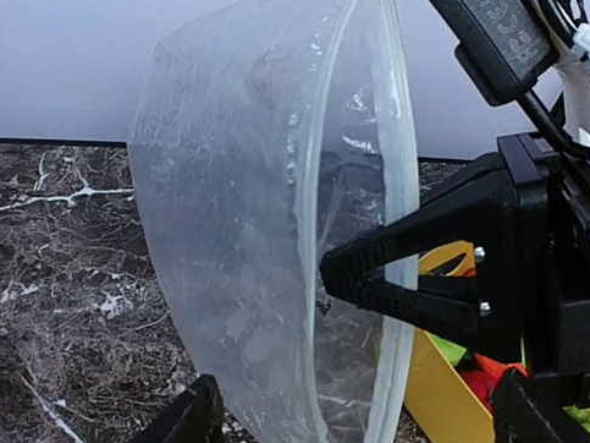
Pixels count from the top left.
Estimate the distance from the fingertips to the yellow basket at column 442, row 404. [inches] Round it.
10 inches.
